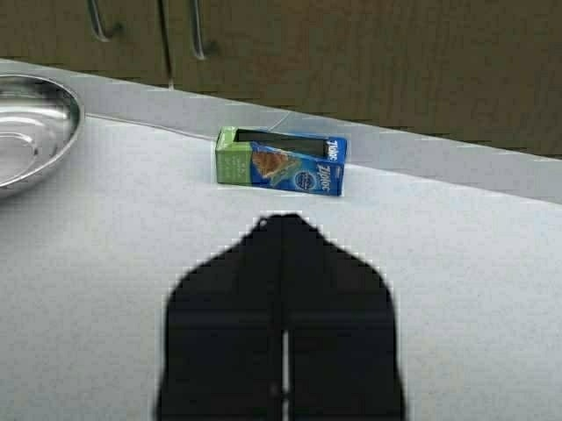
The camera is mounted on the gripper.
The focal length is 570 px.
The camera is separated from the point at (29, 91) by 82.0 cm.
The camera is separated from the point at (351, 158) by 79.3 cm.
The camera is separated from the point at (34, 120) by 81.9 cm.
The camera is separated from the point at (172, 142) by 83.1 cm.
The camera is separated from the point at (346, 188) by 77.9 cm.
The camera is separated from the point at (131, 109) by 83.4 cm.
